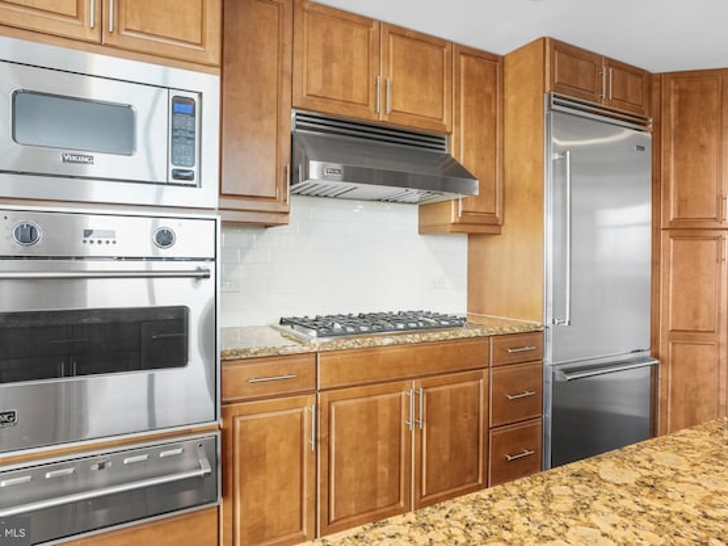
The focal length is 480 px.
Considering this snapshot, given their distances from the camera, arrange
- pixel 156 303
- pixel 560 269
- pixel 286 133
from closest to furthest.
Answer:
pixel 156 303, pixel 286 133, pixel 560 269

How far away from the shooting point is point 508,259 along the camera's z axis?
289 cm

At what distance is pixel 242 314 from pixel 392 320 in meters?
0.79

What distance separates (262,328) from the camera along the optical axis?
244 cm

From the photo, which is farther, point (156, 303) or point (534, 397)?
point (534, 397)

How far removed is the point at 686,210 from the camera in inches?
121

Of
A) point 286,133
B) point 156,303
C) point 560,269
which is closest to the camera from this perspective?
point 156,303

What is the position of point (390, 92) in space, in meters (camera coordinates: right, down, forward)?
(0.14, -0.95, 2.52)

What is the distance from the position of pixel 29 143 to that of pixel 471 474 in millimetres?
2324

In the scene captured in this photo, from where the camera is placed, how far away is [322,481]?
2.02 m

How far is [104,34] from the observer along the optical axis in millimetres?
1598

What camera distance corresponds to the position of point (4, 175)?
144 cm

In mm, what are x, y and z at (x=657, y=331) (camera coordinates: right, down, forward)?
(1907, 379, 3108)

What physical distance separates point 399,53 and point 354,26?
279 mm

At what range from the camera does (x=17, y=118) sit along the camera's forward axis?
4.81ft

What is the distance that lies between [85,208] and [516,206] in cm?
222

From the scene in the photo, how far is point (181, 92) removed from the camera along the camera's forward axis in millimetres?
1690

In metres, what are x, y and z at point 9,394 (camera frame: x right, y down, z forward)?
(-1.07, 0.37, 1.44)

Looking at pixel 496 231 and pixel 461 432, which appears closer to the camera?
pixel 461 432

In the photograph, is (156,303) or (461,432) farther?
(461,432)

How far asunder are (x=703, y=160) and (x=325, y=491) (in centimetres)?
303

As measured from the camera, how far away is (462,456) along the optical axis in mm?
2381

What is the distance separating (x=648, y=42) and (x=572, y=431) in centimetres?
222
